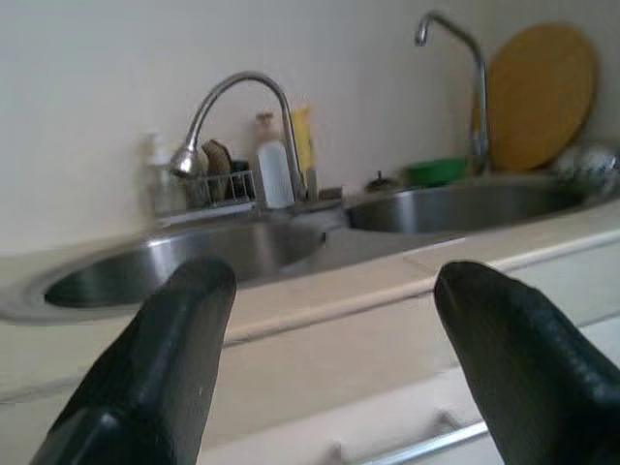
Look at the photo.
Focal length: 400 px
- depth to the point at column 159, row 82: 77.4 centimeters
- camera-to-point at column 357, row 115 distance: 88.3 centimeters
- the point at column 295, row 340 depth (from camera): 29.8 centimeters
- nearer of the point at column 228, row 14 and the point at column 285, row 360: the point at column 285, row 360
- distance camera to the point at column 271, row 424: 30.9 centimeters
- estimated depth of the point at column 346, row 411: 32.5 centimeters
